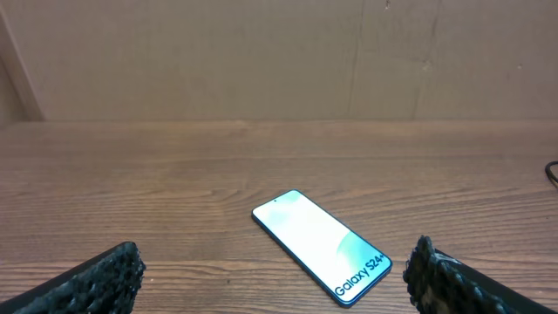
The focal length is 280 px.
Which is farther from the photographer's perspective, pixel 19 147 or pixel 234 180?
pixel 19 147

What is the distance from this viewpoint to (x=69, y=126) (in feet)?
1.959

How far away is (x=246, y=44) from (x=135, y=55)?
219mm

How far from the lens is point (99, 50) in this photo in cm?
54.5

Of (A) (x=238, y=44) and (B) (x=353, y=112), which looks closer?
(A) (x=238, y=44)

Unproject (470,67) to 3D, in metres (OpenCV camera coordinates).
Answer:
(0.393, -0.186, 0.578)

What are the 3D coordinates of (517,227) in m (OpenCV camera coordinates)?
(0.287, 0.084, 0.339)

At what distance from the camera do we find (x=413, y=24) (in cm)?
53.6

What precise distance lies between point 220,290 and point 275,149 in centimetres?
27.9

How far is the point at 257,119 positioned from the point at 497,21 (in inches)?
19.86

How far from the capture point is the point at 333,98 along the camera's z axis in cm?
60.4

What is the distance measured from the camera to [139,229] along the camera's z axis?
0.336m

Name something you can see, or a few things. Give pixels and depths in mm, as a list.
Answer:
- phone (322, 247): 302 mm

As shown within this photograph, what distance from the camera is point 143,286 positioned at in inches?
10.67

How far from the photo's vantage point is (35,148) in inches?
20.11

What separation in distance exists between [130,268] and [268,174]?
1.146 ft

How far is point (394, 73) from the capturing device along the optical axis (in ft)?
1.906

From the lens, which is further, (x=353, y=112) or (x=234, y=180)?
(x=353, y=112)
